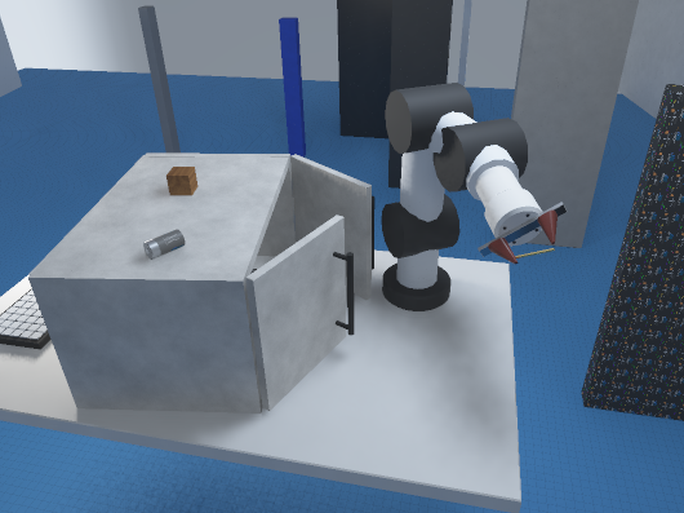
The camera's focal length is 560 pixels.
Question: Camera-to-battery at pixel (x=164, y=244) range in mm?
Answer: 772 millimeters

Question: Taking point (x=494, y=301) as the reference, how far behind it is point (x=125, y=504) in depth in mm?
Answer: 549 millimeters

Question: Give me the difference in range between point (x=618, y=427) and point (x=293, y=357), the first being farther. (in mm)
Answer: 946 millimeters

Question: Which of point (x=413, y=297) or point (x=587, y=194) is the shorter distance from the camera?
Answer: Point (x=413, y=297)

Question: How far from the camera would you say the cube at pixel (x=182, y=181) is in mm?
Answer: 930 millimeters

